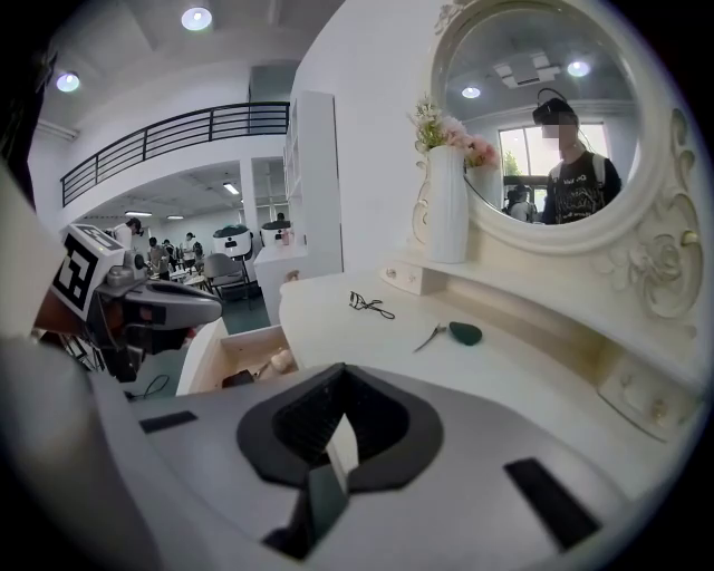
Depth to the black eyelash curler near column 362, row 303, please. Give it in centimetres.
Around 35cm.
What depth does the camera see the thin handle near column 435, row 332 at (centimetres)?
Around 25cm.
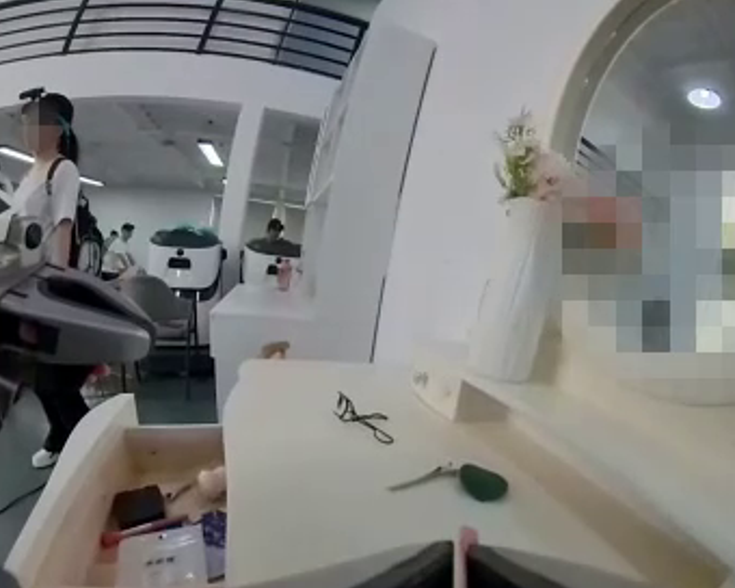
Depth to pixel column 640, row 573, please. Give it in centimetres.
Around 14cm.
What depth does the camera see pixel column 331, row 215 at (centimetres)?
Around 122cm.
